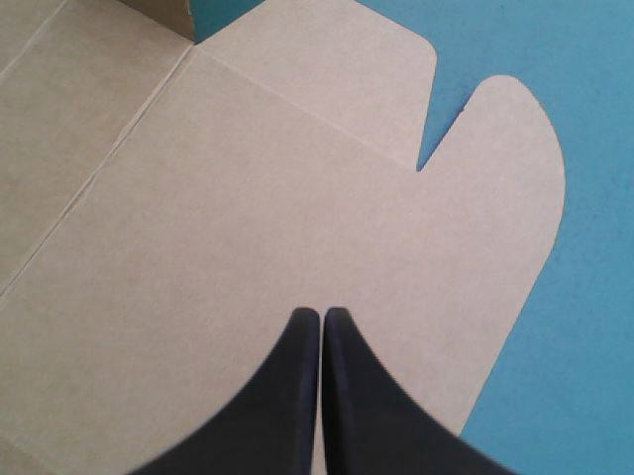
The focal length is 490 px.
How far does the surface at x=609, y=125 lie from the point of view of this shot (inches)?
14.0 in
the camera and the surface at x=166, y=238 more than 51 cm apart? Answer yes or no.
No
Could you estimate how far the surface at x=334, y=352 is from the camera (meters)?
0.095 m
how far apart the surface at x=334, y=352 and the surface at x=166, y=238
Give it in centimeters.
24.5 cm
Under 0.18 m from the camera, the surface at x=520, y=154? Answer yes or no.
No
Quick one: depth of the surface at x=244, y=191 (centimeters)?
33.0 cm
